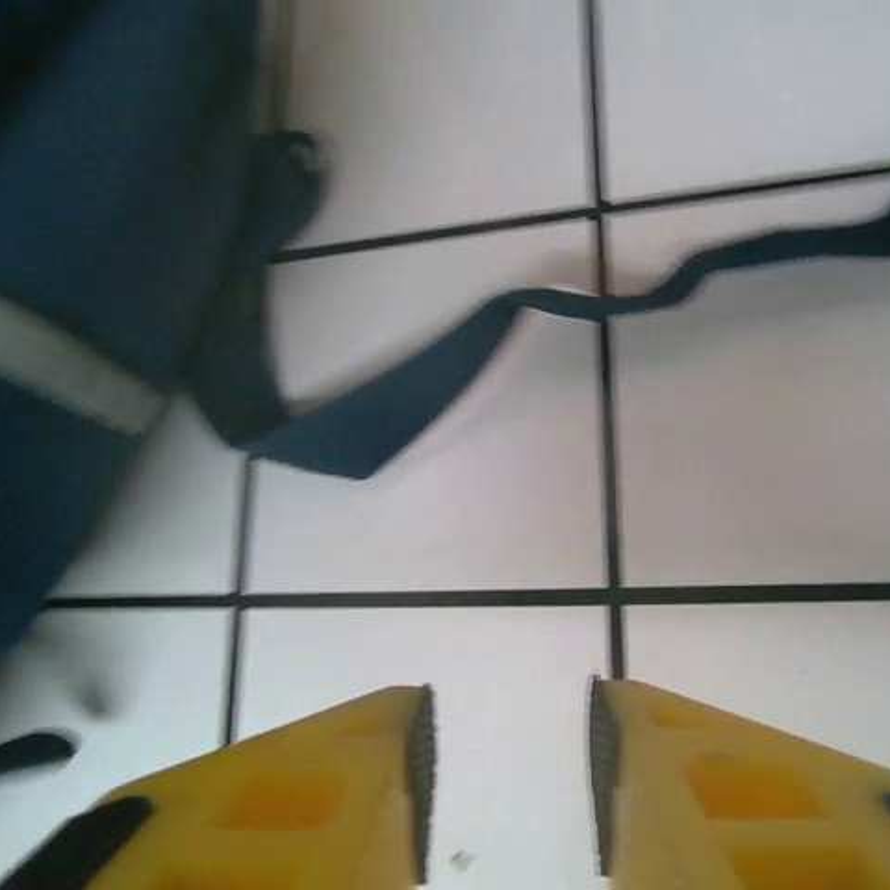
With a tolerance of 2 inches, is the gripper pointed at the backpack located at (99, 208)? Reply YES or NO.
NO
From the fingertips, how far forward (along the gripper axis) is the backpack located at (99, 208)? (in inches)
3.0
